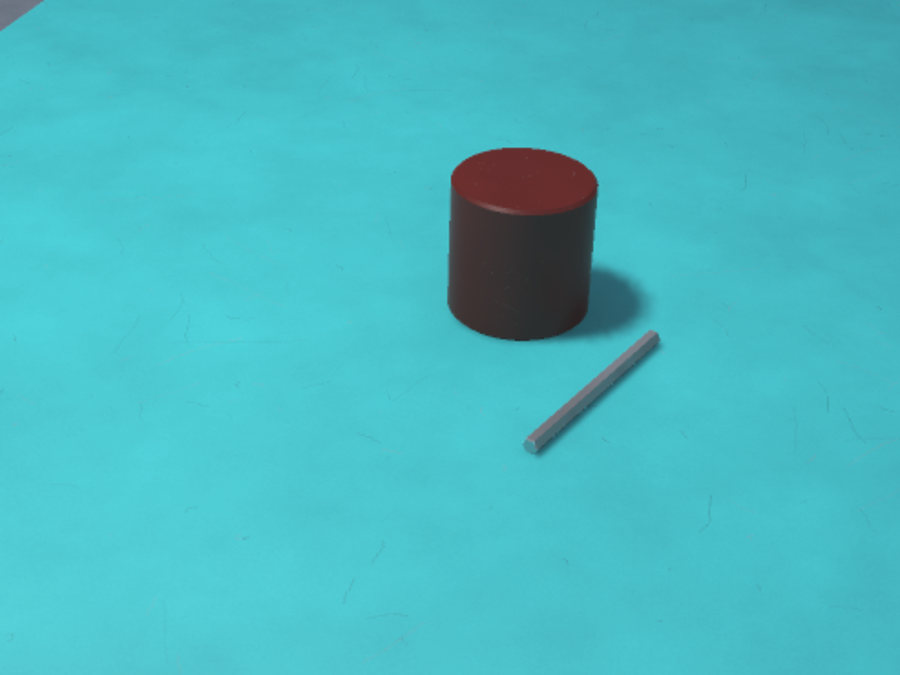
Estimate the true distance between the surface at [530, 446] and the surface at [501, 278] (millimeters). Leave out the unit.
69
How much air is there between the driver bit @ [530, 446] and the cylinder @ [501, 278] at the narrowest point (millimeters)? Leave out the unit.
23
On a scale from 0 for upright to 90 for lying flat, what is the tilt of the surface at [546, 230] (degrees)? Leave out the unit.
0
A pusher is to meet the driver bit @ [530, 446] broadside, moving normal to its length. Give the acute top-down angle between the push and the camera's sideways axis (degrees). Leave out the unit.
35
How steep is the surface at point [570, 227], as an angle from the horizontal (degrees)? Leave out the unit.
90
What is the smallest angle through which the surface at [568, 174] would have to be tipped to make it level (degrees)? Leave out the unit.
0
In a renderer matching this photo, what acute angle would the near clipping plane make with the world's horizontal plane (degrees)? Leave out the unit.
57
